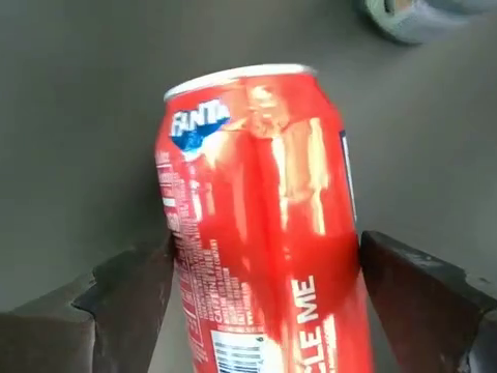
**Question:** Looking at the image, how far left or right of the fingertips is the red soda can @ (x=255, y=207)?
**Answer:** 0.5 cm to the left

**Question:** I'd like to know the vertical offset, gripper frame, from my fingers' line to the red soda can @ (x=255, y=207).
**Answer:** 2.0 cm up

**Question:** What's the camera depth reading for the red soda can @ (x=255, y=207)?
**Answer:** 8.8 cm

